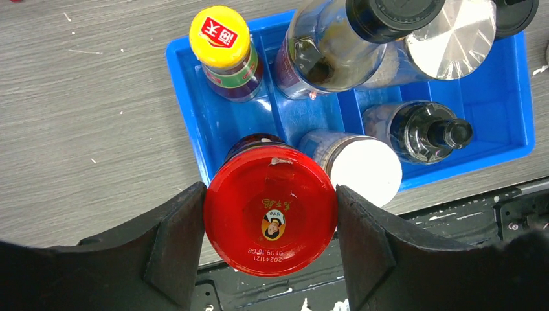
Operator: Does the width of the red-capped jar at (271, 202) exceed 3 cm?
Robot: yes
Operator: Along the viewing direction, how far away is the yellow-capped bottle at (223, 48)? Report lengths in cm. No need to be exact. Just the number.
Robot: 15
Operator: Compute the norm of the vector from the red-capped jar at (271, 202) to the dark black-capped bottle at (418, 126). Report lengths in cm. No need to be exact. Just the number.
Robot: 18
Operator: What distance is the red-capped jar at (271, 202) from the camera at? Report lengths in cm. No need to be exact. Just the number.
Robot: 13
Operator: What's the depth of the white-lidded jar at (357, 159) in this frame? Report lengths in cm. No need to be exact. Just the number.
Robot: 21
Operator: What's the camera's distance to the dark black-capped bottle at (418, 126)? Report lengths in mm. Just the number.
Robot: 251
